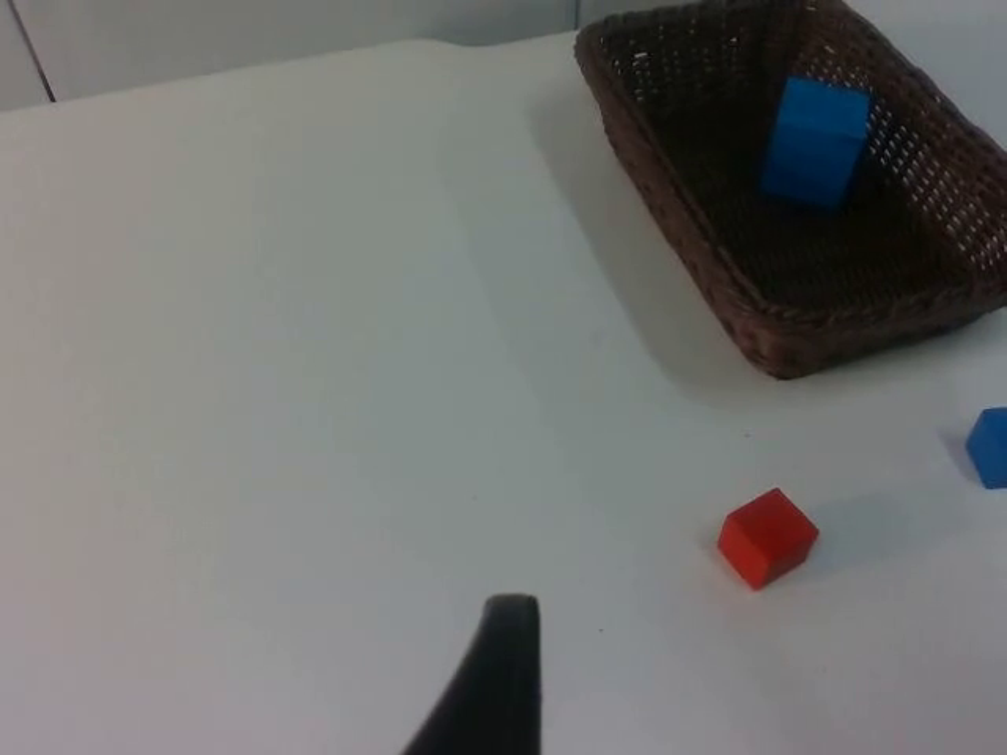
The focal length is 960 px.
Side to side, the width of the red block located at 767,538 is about 39 mm.
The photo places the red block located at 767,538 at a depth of 426 mm.
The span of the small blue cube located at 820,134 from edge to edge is 49 mm.
